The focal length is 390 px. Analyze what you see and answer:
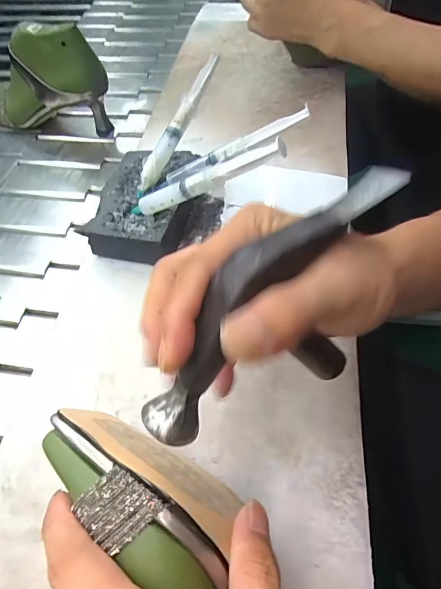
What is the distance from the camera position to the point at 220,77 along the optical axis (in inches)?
21.85

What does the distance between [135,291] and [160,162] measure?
4.95 inches

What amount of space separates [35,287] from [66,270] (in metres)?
0.036

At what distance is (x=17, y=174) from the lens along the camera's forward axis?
1.809ft

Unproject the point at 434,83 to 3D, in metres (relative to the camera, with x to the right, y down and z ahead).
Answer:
(0.247, -0.244, 0.454)

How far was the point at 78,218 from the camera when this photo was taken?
492 millimetres

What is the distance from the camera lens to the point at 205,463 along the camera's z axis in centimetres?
26.6

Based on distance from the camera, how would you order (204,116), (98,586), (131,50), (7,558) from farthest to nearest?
(131,50) → (204,116) → (7,558) → (98,586)

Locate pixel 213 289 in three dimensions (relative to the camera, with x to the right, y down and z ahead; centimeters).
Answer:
(-0.3, -0.2, 17.7)

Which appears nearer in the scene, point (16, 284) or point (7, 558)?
point (7, 558)

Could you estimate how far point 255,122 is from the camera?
49.0 cm

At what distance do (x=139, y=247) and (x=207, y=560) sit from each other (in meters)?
0.244

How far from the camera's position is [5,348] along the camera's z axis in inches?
15.22

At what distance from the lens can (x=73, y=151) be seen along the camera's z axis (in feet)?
1.945

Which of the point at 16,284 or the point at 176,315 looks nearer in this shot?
the point at 176,315

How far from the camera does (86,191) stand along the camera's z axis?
527mm

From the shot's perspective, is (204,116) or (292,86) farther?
(292,86)

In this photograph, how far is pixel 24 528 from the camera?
249 mm

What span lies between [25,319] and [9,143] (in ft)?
1.147

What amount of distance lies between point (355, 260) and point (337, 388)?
0.135 m

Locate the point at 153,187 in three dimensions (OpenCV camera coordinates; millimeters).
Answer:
(-66, -104, 384)

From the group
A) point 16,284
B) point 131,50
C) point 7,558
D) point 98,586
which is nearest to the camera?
point 98,586

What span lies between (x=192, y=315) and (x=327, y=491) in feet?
0.532
